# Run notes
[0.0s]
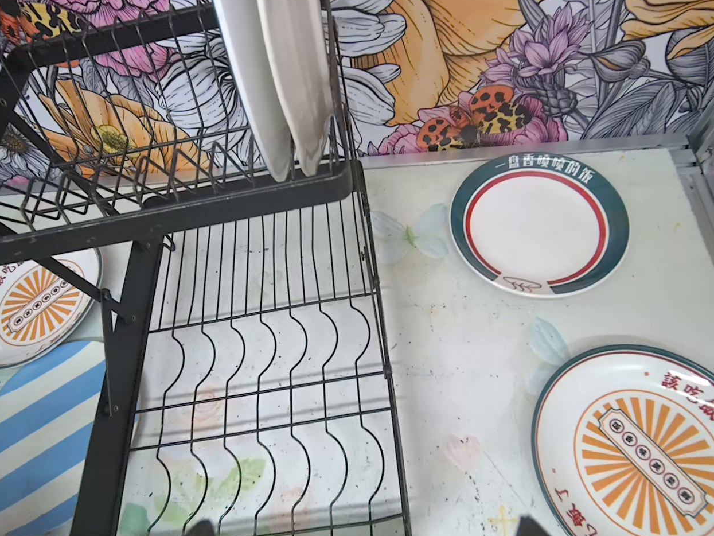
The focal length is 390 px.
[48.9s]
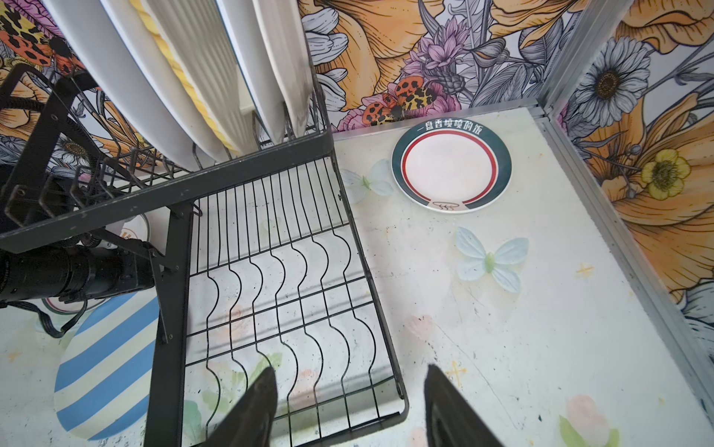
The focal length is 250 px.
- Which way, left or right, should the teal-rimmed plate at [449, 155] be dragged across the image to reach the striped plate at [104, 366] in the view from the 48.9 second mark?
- left
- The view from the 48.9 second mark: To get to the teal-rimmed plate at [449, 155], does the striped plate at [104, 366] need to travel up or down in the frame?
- up
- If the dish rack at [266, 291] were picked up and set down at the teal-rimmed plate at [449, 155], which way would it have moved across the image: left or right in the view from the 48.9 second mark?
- right
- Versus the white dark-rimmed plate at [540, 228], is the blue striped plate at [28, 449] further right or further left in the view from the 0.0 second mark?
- left
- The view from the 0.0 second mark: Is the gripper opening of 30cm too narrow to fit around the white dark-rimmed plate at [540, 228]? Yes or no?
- no
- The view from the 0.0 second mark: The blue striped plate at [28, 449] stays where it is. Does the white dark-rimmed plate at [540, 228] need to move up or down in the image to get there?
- down
